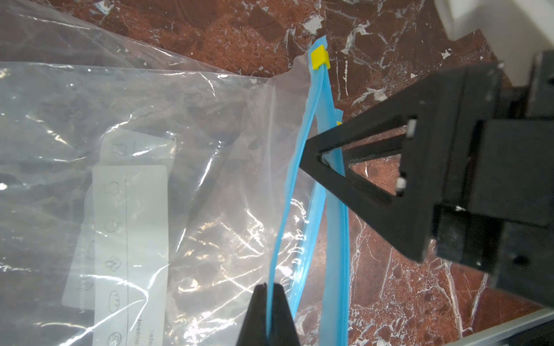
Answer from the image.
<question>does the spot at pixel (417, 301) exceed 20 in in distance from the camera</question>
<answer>no</answer>
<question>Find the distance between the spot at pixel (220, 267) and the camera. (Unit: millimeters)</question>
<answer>Roughly 186 mm from the viewpoint.</answer>
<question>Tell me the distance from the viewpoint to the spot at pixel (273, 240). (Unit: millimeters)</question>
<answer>About 197 mm.</answer>
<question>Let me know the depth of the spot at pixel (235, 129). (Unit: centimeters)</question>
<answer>Approximately 18.6 cm.</answer>
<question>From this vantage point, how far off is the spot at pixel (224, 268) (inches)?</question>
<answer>Close to 7.4 in.</answer>
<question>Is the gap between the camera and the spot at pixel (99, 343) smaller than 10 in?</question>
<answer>yes</answer>
